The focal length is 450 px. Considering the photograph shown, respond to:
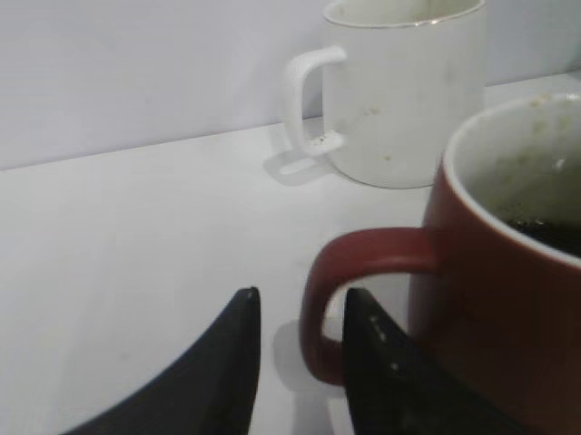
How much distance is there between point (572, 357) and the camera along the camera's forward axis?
3.32 inches

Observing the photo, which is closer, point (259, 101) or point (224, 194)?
point (224, 194)

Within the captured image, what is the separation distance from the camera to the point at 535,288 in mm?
84

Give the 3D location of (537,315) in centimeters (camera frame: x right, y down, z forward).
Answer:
(4.7, 2.2, 8.6)

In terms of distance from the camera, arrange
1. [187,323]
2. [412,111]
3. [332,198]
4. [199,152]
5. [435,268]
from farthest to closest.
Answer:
[199,152], [332,198], [412,111], [187,323], [435,268]

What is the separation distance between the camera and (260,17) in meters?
0.290

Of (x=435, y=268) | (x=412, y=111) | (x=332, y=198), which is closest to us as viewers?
(x=435, y=268)

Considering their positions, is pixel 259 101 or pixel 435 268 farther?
pixel 259 101

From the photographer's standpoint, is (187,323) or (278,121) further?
(278,121)

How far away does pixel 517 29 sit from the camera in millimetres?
322

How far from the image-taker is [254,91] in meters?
0.318

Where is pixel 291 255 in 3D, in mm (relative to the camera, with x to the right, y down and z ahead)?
(1, 25, 209)

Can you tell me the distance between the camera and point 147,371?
0.167 m

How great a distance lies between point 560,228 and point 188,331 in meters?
0.139

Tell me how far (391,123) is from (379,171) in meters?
0.028

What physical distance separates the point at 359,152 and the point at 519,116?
11.2cm

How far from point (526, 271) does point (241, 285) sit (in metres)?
0.133

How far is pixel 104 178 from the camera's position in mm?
291

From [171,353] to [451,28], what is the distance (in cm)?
18.2

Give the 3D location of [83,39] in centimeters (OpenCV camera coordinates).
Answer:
(-12.9, -10.2, 28.1)

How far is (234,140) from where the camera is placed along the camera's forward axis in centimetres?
31.5

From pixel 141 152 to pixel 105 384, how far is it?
0.186 meters

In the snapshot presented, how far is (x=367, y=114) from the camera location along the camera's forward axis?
0.740ft
